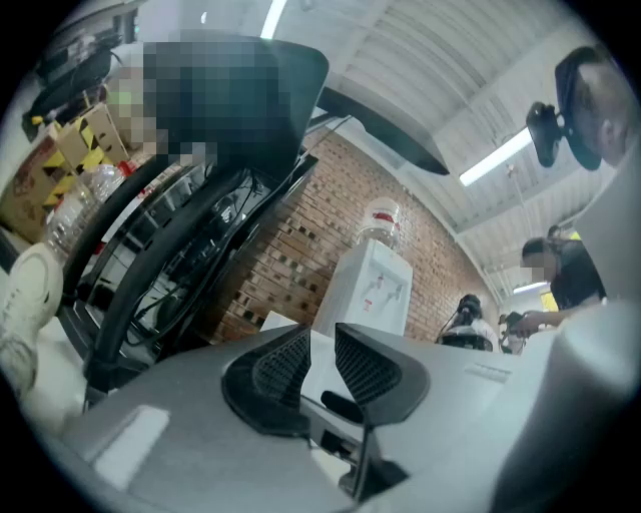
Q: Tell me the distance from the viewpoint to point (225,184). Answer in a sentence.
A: Looking through the camera, point (225,184) is about 0.262 metres away.
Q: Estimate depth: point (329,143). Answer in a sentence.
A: Point (329,143) lies at roughly 1.451 metres from the camera.
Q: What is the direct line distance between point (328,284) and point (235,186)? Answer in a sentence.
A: In the real scene, point (328,284) and point (235,186) are separated by 0.734 metres, point to point.
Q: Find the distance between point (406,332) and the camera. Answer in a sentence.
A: From the lens, point (406,332) is about 1.038 metres away.
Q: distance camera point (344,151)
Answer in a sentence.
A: The distance from the camera to point (344,151) is 1.504 metres.
